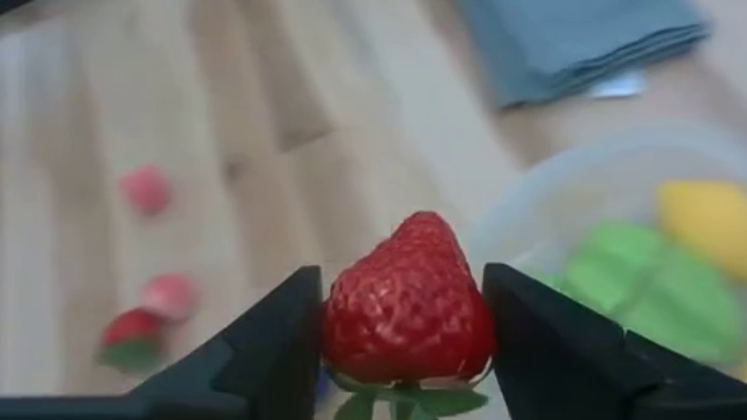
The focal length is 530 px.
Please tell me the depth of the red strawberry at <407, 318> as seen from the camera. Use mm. 87
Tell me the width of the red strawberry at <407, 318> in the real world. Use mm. 27
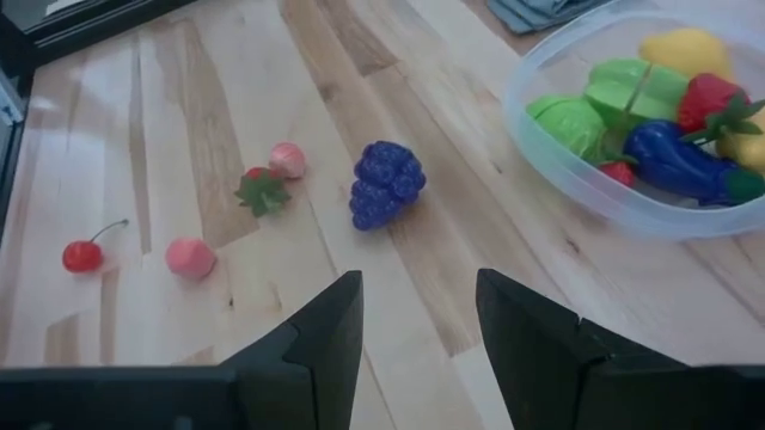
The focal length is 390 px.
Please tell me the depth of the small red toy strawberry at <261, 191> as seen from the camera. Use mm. 290
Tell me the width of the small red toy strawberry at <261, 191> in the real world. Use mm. 34
